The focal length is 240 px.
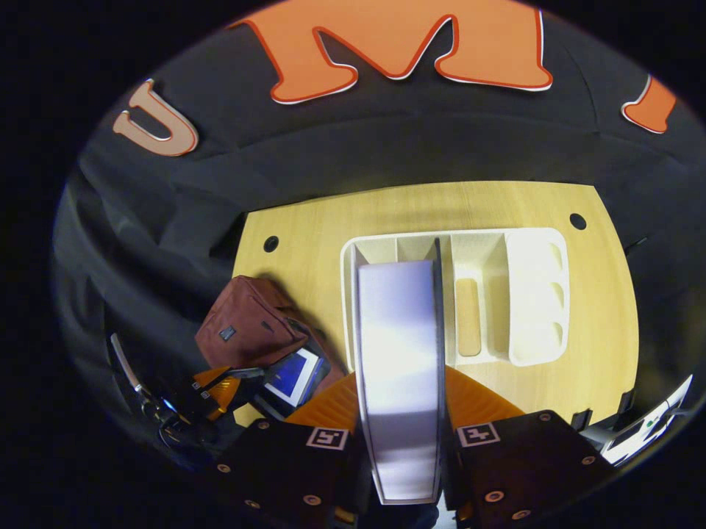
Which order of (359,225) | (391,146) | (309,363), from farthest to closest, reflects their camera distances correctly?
(359,225) → (309,363) → (391,146)

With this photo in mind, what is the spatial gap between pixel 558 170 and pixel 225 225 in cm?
91.7

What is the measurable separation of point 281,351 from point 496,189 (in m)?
0.669

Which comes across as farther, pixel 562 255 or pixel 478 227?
pixel 478 227

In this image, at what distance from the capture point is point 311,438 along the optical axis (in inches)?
2.51

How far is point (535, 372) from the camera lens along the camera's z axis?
0.323 metres

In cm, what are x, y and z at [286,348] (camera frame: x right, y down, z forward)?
(-14.0, 18.7, 43.7)

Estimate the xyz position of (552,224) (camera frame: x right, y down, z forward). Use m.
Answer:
(0.479, -0.119, 0.419)

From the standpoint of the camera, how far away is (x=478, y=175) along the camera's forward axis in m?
0.464

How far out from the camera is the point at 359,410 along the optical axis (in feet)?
0.294

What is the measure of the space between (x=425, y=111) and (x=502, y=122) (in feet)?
0.403

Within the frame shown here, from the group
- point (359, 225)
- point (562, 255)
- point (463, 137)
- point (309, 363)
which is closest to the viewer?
point (562, 255)

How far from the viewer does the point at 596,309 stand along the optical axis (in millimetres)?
309

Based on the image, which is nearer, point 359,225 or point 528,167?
point 528,167

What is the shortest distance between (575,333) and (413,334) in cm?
50.8

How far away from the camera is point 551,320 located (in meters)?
0.241

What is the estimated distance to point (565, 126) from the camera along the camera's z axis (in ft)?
0.626

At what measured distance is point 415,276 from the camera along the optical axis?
105 millimetres

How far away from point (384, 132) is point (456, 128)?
0.381 feet

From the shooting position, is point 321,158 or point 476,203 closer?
point 321,158

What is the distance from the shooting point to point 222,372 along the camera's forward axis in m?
0.285

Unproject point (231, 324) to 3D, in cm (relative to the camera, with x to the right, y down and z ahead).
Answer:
(-29.5, 15.4, 49.3)

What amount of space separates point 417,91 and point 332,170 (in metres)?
0.279
